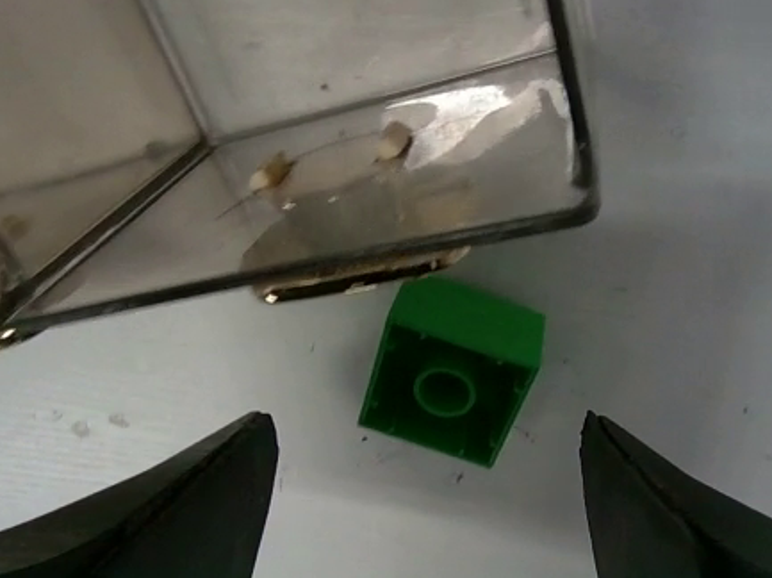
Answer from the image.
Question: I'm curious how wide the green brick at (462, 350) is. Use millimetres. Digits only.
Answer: 31

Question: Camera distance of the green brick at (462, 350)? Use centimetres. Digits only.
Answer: 14.5

